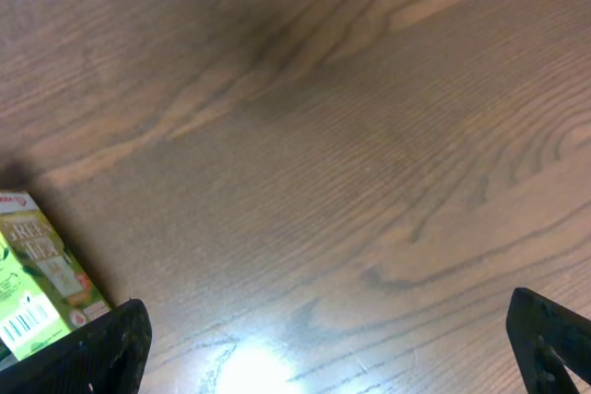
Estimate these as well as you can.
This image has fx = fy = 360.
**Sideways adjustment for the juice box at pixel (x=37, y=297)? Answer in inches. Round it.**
7 inches left

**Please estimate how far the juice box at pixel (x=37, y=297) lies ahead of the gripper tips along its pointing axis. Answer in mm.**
About 113 millimeters

